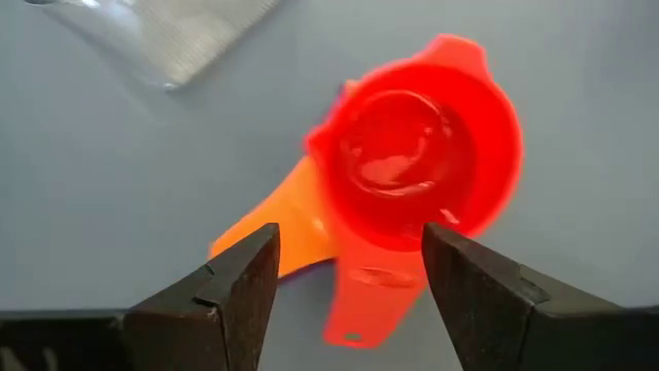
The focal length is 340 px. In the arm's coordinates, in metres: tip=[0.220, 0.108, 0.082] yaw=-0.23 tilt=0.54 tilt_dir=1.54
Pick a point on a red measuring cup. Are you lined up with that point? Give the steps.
Red measuring cup: pixel (415, 144)
Going straight down, the gripper lands at: (363, 243)
Gap right in the image ≈ 0.026 m
Gap up in the image ≈ 0.048 m
Image right, in the arm's axes = (cos(yaw), sin(yaw)) = (cos(-0.23), sin(-0.23)) = (0.974, -0.228)
Image up, in the arm's axes = (-sin(yaw), cos(yaw)) = (0.228, 0.974)
Move = gap right · image right + gap up · image up = 0.026 · (0.974, -0.228) + 0.048 · (0.228, 0.974) = (0.036, 0.041) m
New position = tip + move = (0.220, 0.108) + (0.036, 0.041) = (0.256, 0.149) m
Distance to move = √(0.036² + 0.041²) = 0.055 m
Lined up (within 0.02 m)? 0.055 ≥ 0.02, so no
